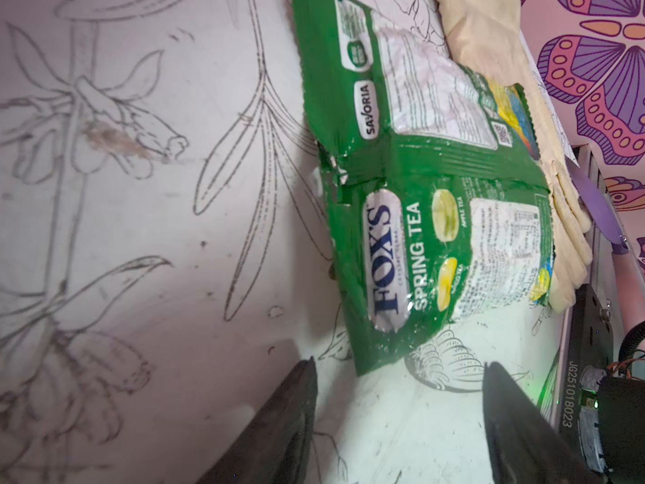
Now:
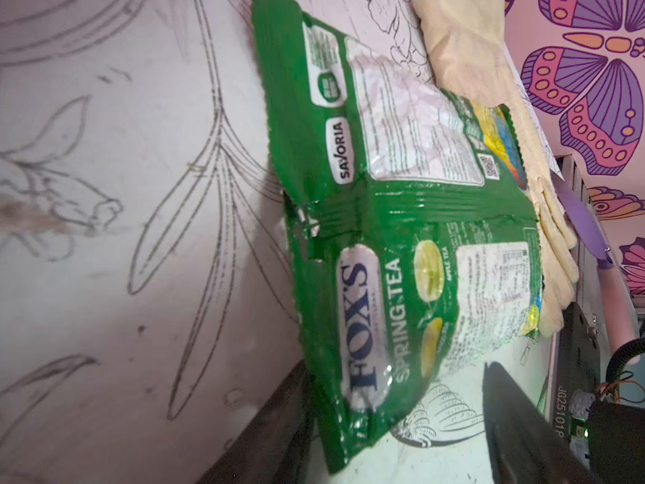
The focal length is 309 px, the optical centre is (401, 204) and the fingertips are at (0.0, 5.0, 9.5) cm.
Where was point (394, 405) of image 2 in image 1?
[413, 330]
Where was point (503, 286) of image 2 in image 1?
[514, 242]
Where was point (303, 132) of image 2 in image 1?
[334, 92]
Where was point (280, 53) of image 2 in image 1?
[315, 21]
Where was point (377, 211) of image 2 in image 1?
[399, 160]
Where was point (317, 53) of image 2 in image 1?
[347, 24]
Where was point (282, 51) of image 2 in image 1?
[316, 20]
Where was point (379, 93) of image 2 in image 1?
[402, 59]
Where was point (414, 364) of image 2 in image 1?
[432, 295]
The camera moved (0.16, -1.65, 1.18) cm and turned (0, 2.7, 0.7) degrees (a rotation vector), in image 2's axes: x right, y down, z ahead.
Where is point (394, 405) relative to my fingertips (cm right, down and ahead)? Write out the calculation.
In image 1: (413, 330)
Lens distortion: small
With the camera's turn undone = (413, 330) rotated by (0, -2.7, -0.7) degrees = (400, 330)
Parallax in y = 330 − 405 = -75 px
Pixels from centre = 330 − 204 = 126 px
Depth = (focal length × move down − pixels from centre × move ahead) / parallax = (309 × (-1.65) − 126 × 1.18) / (-75) = (-509.85 − 148.68) / (-75) = -658.53 / (-75) = 8.8 cm
Right of the camera ≈ -0.2 cm
Down from the camera ≈ 5.4 cm
Offset = (right, down, depth) − fingertips = (-0.2, 5.4, 8.8) − (0.0, 5.0, 9.5) = (-0.2, 0.4, -0.7) cm
Is that point where the fingertips would close? yes
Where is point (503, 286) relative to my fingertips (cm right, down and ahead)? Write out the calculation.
In image 1: (514, 242)
Lens distortion: small
With the camera's turn undone = (514, 242) rotated by (0, -2.7, -0.7) degrees = (498, 240)
Parallax in y = 240 − 286 = -46 px
Pixels from centre = 240 − 204 = 36 px
Depth = (focal length × move down − pixels from centre × move ahead) / parallax = (309 × (-1.65) − 36 × 1.18) / (-46) = (-509.85 − 42.48) / (-46) = -552.33 / (-46) = 12.0 cm
Right of the camera ≈ 4.0 cm
Down from the camera ≈ 3.0 cm
Offset = (right, down, depth) − fingertips = (4.0, 3.0, 12.0) − (0.0, 5.0, 9.5) = (4.0, -2.0, 2.5) cm
Is that point where the fingertips would close? no
